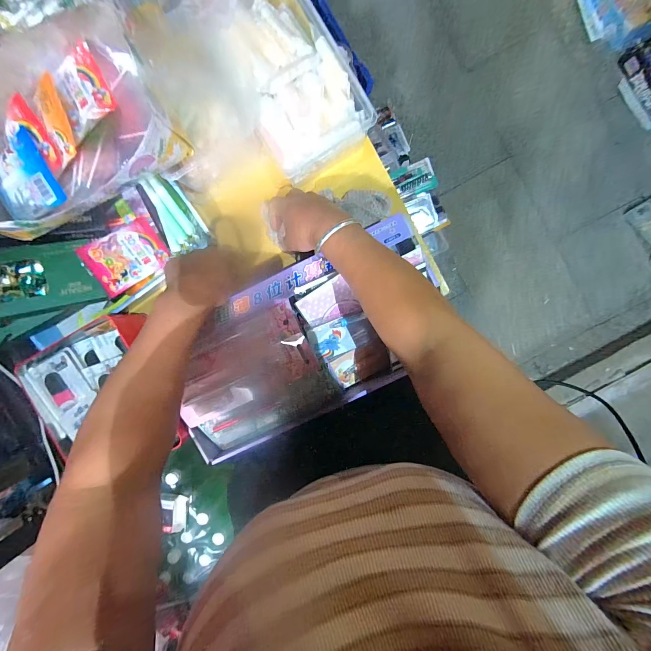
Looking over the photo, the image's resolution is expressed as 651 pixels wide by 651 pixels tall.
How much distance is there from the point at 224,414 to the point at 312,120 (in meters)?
0.404

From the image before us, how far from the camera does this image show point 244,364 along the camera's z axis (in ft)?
1.357

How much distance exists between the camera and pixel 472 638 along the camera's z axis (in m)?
0.153

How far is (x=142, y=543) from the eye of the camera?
0.791 ft

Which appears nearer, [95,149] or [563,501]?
[563,501]

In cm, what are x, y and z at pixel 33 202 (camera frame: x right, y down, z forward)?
(-32.0, -13.4, 34.3)

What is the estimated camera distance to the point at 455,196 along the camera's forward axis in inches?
37.96

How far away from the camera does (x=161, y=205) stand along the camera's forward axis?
43.9 centimetres

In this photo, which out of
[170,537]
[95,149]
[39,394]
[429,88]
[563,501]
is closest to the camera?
[563,501]

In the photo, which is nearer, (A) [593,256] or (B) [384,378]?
(B) [384,378]

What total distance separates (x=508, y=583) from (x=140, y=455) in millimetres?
268

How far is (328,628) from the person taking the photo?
6.59 inches

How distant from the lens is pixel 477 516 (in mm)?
201

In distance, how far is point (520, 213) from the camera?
924 millimetres

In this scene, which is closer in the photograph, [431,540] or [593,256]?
[431,540]

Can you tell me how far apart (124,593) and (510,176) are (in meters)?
1.235

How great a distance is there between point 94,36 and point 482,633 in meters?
0.590

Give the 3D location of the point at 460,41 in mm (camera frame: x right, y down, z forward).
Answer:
(397, -834, 920)

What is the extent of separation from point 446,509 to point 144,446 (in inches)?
9.49

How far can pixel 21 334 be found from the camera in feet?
1.391

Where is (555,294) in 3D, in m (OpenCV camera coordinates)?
(0.703, -0.096, 0.958)

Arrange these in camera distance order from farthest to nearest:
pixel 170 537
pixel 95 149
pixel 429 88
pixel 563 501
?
pixel 429 88, pixel 170 537, pixel 95 149, pixel 563 501

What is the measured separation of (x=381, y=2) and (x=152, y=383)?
1234mm
